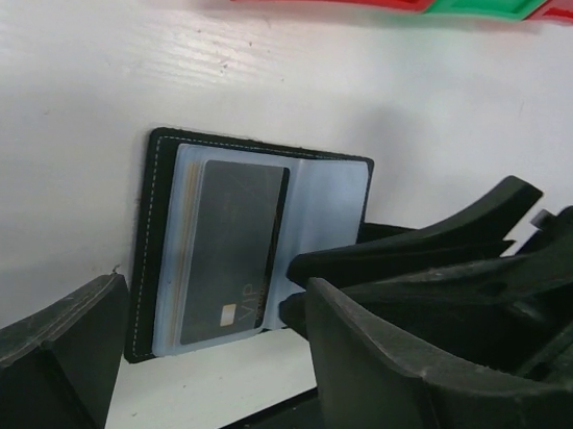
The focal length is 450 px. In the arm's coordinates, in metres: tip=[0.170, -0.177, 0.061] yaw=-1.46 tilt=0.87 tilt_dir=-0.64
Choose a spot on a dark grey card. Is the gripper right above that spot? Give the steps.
Dark grey card: pixel (243, 187)
Going straight down, the gripper lands at: (140, 245)
Offset right in the image ≈ 0.052 m
Offset up in the image ≈ 0.018 m
Image right, in the arm's axes = (cos(yaw), sin(yaw)) = (cos(-1.46), sin(-1.46)) = (0.111, -0.994)
Image up, in the arm's axes = (-sin(yaw), cos(yaw)) = (0.994, 0.111)
Move = offset right * image right + offset up * image up = 0.052 * (0.111, -0.994) + 0.018 * (0.994, 0.111) = (0.024, -0.050) m
New position = tip + move = (0.170, -0.177) + (0.024, -0.050) = (0.194, -0.227) m
Distance to move = sqrt(0.024^2 + (-0.050)^2) = 0.055 m
Lined up (within 0.02 m)? 0.055 >= 0.02, so no
